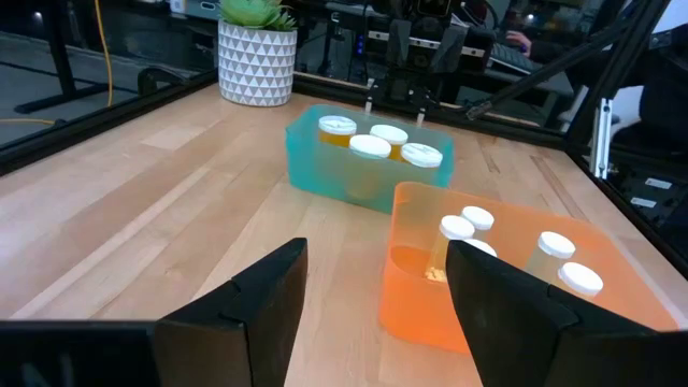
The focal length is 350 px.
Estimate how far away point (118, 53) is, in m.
2.621
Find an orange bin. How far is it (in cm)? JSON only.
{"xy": [419, 318], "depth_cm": 23.5}
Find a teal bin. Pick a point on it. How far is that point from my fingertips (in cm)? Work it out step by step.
Where the fingertips would meet: pixel (379, 258), depth: about 11.0 cm
Teal bin: pixel (330, 172), depth: about 37.9 cm
Forward = object depth - fingertip depth = 37.9 - 11.0 = 26.9 cm
Right of the fingertips: about -2.8 cm
Down from the fingertips: about -4.6 cm
Straight-line distance = sqrt(forward^2 + right^2 + down^2) = sqrt(26.9^2 + (-2.8)^2 + (-4.6)^2) = 27.4 cm
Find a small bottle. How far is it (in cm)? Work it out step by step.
Location: (335, 125)
Opposite edges: (318, 126), (355, 134)
Span in the image = sqrt((355 - 318)^2 + (134 - 126)^2) = 38 px
Real span: about 4.4 cm
Depth = focal length * real span / span in the image = 350 * 4.4 / 38 = 40.5 cm
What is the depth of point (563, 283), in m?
0.246
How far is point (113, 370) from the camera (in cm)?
3.7
